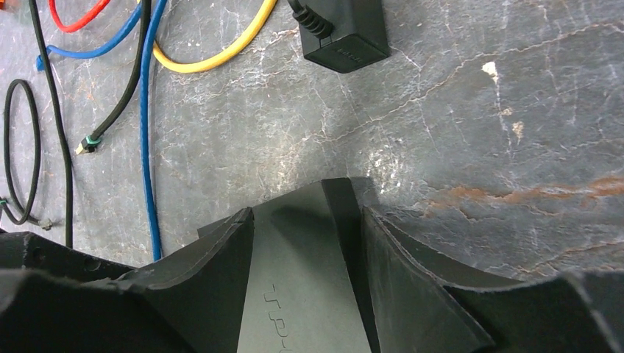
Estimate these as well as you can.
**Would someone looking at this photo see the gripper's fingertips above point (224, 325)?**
Yes.

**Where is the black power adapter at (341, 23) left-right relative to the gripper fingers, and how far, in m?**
Close to 0.013 m right.

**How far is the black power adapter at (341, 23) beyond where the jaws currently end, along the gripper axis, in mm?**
That'd be 38 mm.

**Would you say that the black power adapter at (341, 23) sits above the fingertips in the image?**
Yes.

